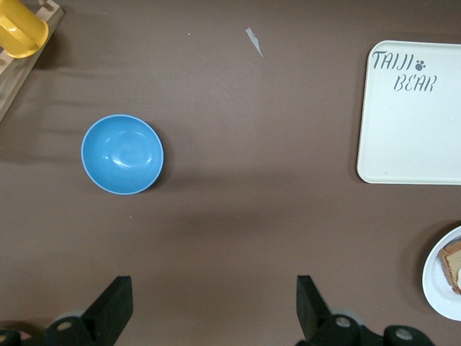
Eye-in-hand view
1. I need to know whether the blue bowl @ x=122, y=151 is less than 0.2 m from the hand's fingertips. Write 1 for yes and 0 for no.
0
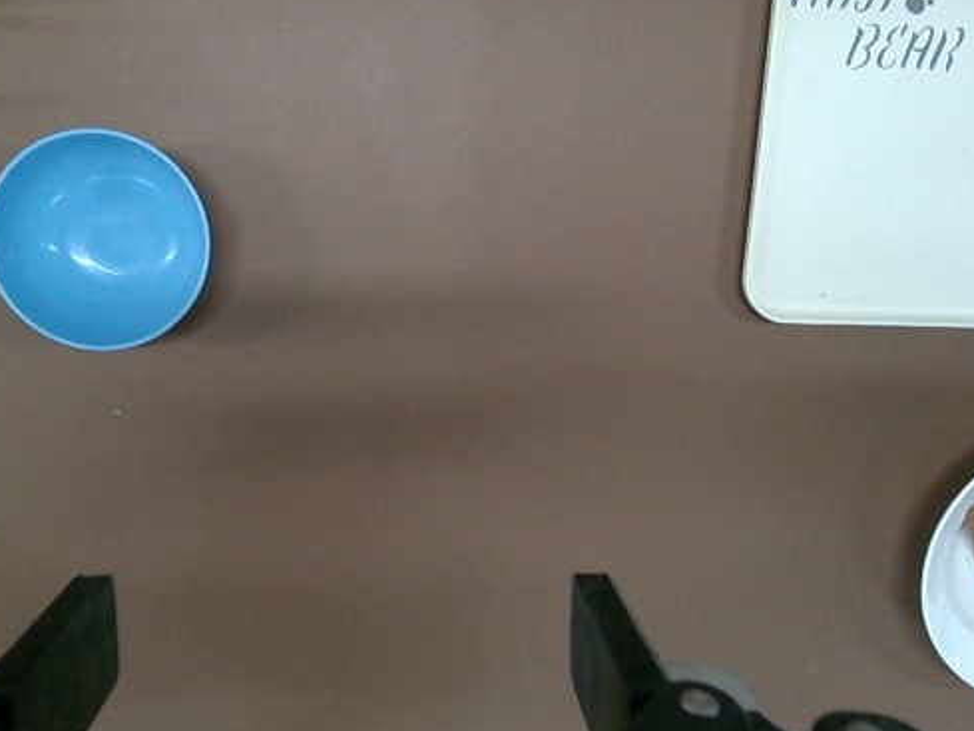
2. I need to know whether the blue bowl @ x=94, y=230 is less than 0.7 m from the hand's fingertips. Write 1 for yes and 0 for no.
1
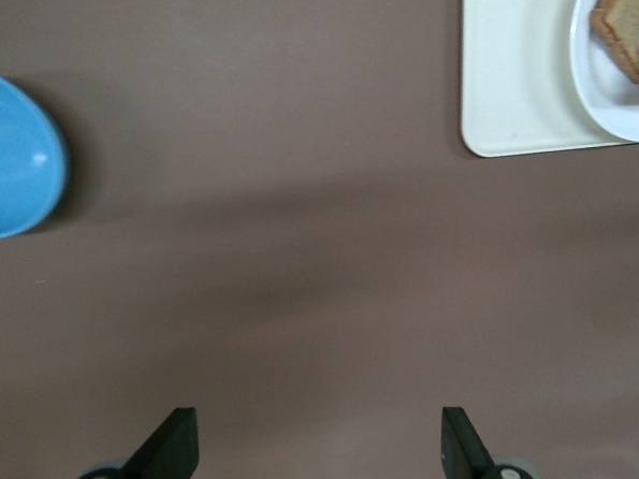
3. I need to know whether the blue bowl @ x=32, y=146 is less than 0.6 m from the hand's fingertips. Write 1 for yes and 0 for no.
1
